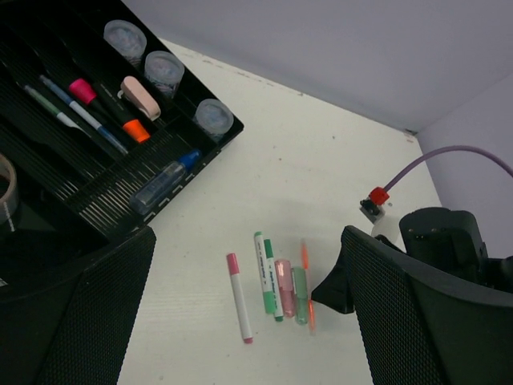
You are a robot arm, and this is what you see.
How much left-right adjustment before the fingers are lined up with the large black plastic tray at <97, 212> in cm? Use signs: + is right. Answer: -19.3
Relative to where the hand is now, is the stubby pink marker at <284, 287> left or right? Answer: right
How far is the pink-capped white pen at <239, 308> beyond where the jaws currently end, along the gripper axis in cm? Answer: 8.8
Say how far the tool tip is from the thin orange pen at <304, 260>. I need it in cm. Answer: 39.4
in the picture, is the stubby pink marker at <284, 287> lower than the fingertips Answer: yes
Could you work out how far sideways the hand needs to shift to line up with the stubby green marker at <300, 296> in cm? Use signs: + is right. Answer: 7.0
